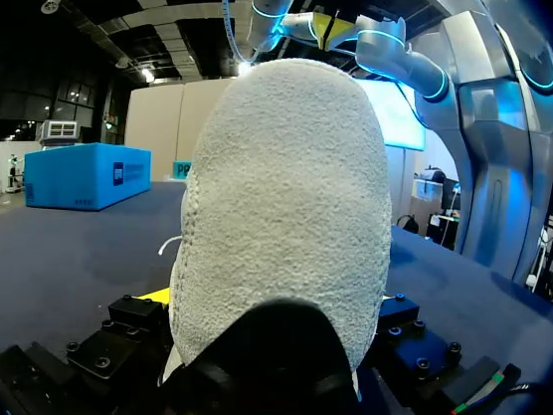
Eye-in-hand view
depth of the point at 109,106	396 cm
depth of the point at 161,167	221 cm
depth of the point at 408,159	243 cm
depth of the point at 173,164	165 cm
